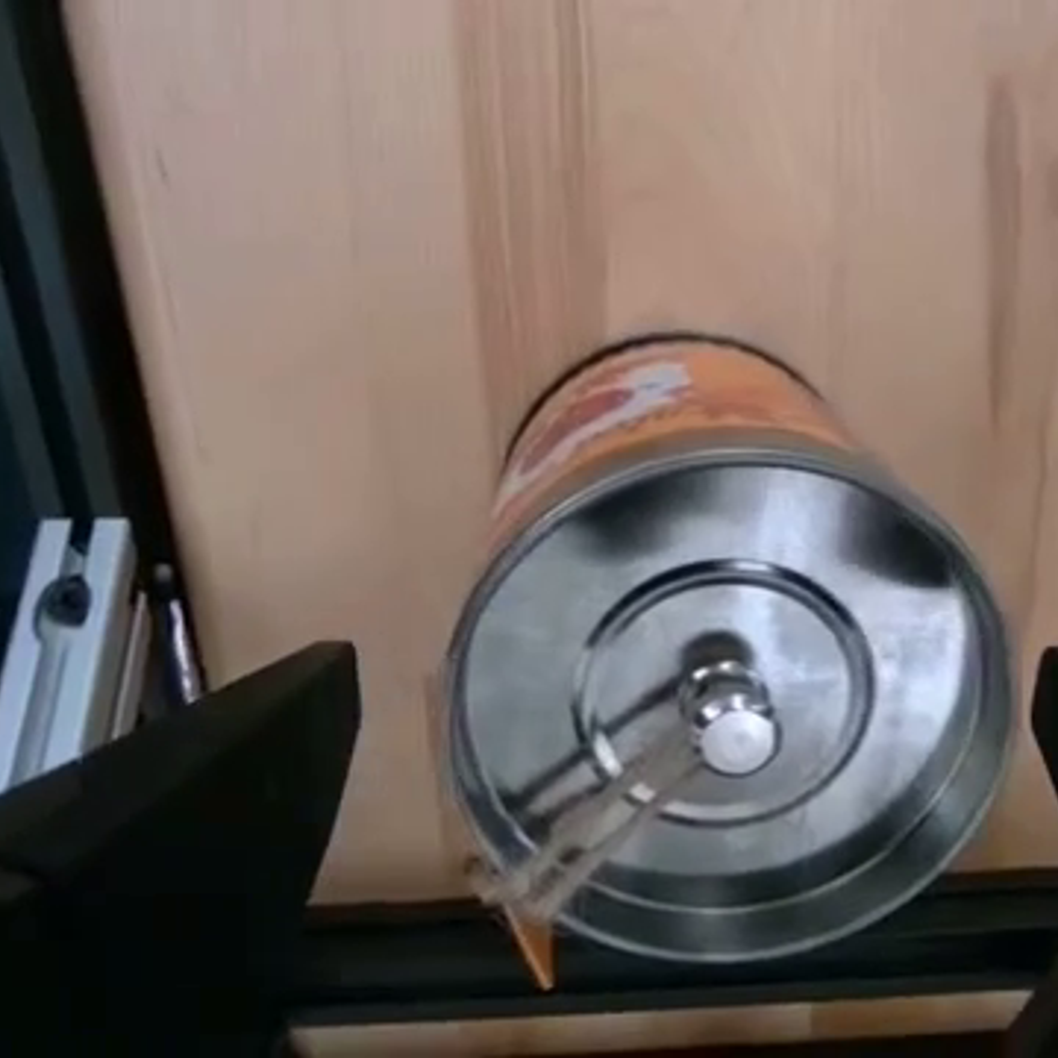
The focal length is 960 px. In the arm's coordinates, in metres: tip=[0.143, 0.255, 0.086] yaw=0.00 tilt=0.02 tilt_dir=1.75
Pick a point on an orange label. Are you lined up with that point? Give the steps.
Orange label: pixel (671, 386)
Where the gripper would land: (700, 622)
Offset right in the image ≈ -0.003 m
Offset up in the image ≈ 0.024 m
Image right, in the arm's axes = (cos(yaw), sin(yaw)) = (cos(0.00), sin(0.00)) = (1.000, 0.000)
Image up, in the arm's axes = (-sin(yaw), cos(yaw)) = (0.000, 1.000)
Move = offset right · image right + offset up · image up = -0.003 · (1.000, 0.000) + 0.024 · (0.000, 1.000) = (-0.003, 0.024) m
Goal = tip + move = (0.143, 0.255) + (-0.003, 0.024) = (0.140, 0.279) m
Distance to move = √((-0.003)² + 0.024²) = 0.024 m
Lined up (within 0.02 m)? 0.024 ≥ 0.02, so no
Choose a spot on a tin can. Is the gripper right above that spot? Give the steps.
Tin can: pixel (730, 601)
Where the gripper would land: (700, 622)
Offset right in the image ≈ 0.004 m
Offset up in the image ≈ 0.003 m
Image right, in the arm's axes = (cos(yaw), sin(yaw)) = (cos(0.00), sin(0.00)) = (1.000, 0.000)
Image up, in the arm's axes = (-sin(yaw), cos(yaw)) = (0.000, 1.000)
Move = offset right · image right + offset up · image up = 0.004 · (1.000, 0.000) + 0.003 · (0.000, 1.000) = (0.004, 0.003) m
Goal = tip + move = (0.143, 0.255) + (0.004, 0.003) = (0.147, 0.258) m
Distance to move = √(0.004² + 0.003²) = 0.005 m
Lined up (within 0.02 m)? 0.005 < 0.02, so yes
